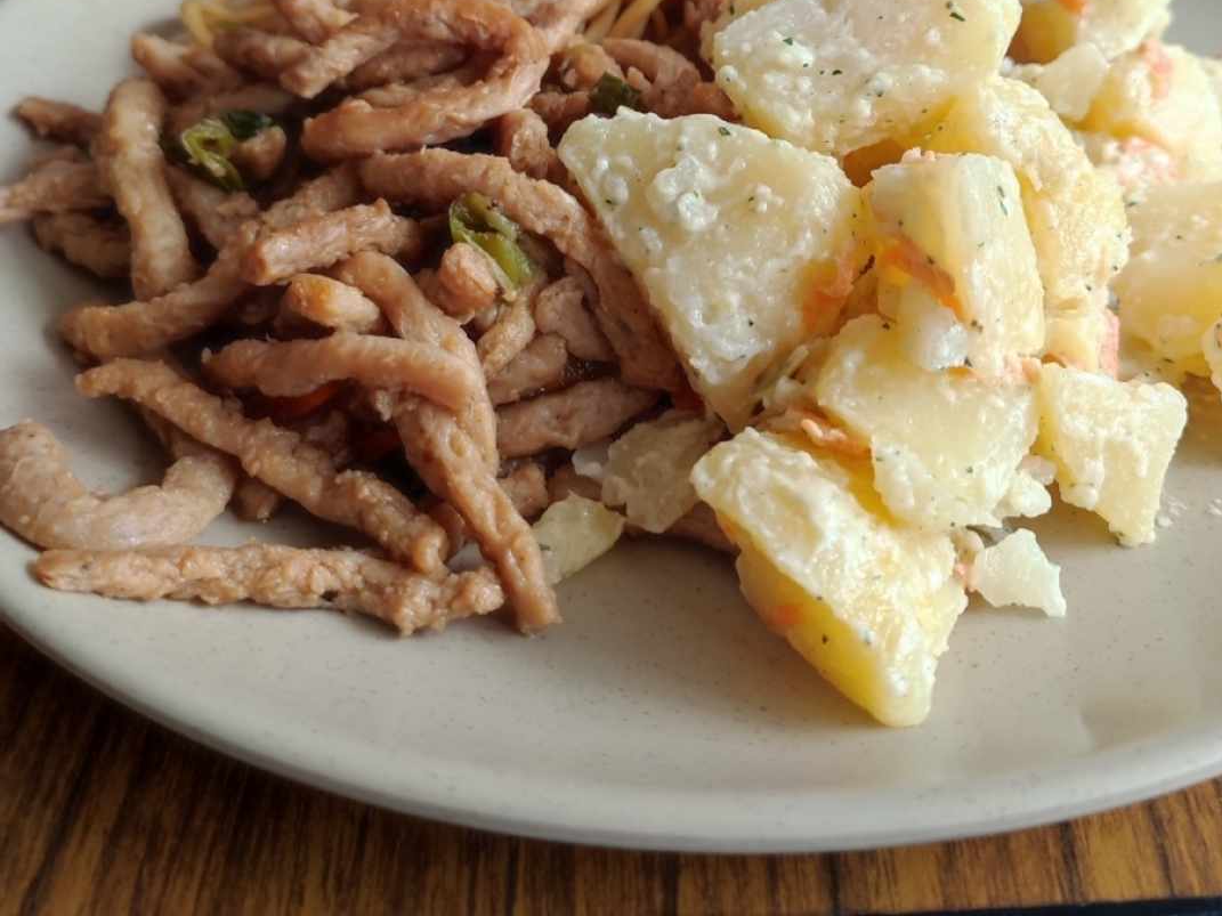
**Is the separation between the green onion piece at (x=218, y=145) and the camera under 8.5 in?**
No

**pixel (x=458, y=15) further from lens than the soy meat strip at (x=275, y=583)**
Yes

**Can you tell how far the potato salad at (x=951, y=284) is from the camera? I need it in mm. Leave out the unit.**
327

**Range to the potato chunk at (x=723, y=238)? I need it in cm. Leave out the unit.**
35

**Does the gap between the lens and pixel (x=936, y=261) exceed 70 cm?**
No

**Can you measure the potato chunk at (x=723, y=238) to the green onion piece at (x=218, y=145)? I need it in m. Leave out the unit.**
0.11

